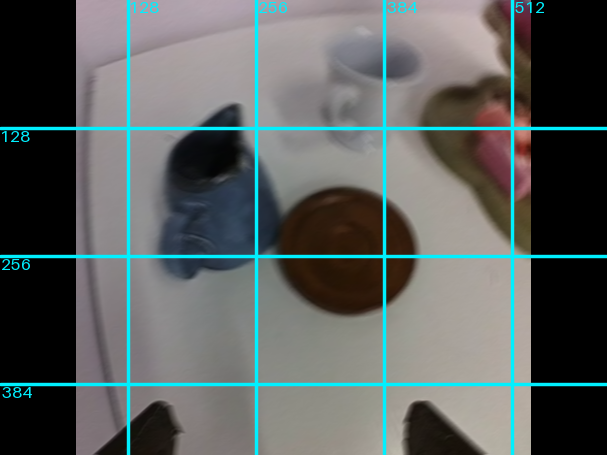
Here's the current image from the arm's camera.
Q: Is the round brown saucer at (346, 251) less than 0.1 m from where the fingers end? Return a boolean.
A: false
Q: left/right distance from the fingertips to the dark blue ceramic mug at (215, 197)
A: left by 0.048 m
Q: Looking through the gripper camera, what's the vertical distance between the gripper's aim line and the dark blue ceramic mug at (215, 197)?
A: up by 0.021 m
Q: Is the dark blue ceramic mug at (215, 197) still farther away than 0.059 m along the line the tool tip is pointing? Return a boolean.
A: true
